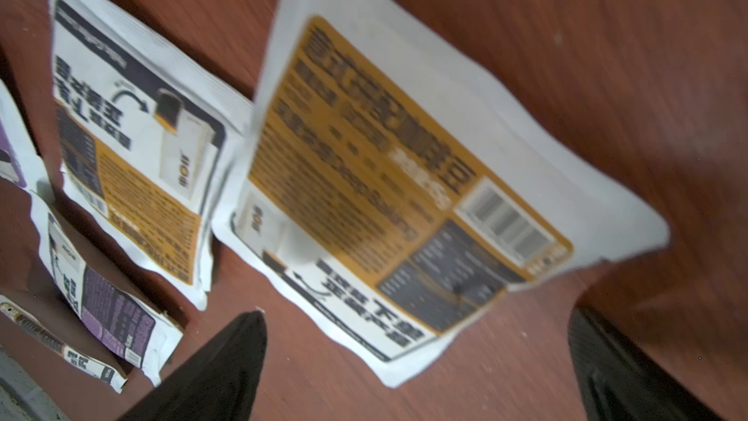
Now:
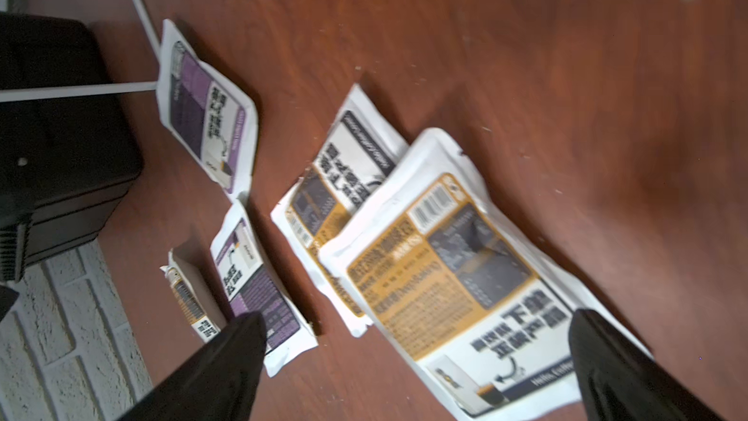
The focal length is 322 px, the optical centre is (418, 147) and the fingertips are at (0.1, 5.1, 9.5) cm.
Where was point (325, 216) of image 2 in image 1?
[95, 164]
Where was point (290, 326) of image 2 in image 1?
[144, 324]
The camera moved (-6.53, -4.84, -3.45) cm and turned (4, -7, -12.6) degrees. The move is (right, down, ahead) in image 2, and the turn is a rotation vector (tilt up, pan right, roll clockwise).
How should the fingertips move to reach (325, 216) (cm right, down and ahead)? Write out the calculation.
Same point in image 1: (95, 164)
Lens distortion: small
Corrected for the turn = (95, 164) rotated by (-4, 7, 12.6) degrees = (167, 124)
Disparity in x = 167 - 325 = -158 px
Pixels from centre = 167 - 418 = -251 px
Depth = (focal length * move right - pixels from centre * move ahead) / disparity = (322 * (-6.53) - (-251) * (-3.45)) / (-158) = (-2102.66 - 865.95) / (-158) = -2968.61 / (-158) = 18.8 cm
Right of the camera ~ -5.4 cm
Down from the camera ~ 3.7 cm
Offset = (right, down, depth) - fingertips = (-5.4, 3.7, 18.8) - (0.1, 5.1, 9.5) = (-5.5, -1.4, 9.3) cm
Would closing now pinch that exact spot? no
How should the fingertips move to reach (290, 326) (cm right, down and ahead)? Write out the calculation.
Same point in image 1: (144, 324)
Lens distortion: small
Corrected for the turn = (144, 324) rotated by (-4, 7, 12.6) degrees = (167, 278)
Disparity in x = 167 - 290 = -123 px
Pixels from centre = 167 - 418 = -251 px
Depth = (focal length * move right - pixels from centre * move ahead) / disparity = (322 * (-6.53) - (-251) * (-3.45)) / (-123) = (-2102.66 - 865.95) / (-123) = -2968.61 / (-123) = 24.1 cm
Right of the camera ~ -9.6 cm
Down from the camera ~ 12.5 cm
Offset = (right, down, depth) - fingertips = (-9.6, 12.5, 24.1) - (0.1, 5.1, 9.5) = (-9.7, 7.4, 14.6) cm
Would closing now pinch that exact spot? no
